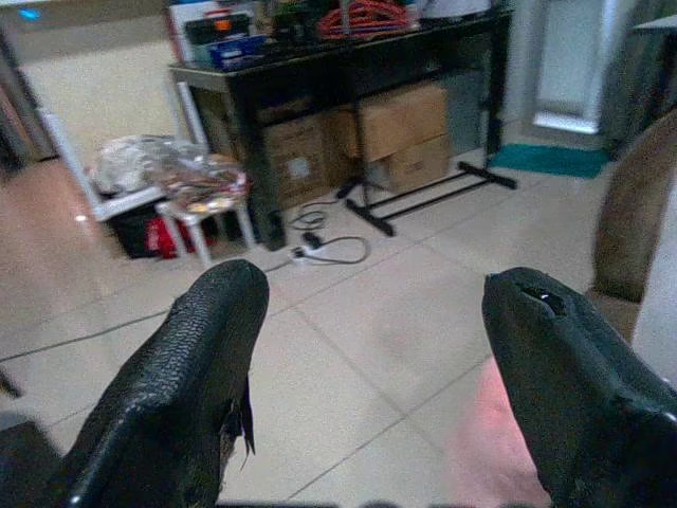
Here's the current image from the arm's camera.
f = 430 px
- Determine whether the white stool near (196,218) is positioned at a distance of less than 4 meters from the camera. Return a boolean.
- True
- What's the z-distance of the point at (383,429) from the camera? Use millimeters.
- 1007 millimeters
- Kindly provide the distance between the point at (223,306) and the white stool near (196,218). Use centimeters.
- 151.0 centimeters
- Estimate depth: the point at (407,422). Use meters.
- 1.013 meters
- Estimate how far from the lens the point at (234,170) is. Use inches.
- 59.7 inches
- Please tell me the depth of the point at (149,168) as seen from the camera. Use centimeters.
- 162.6 centimeters
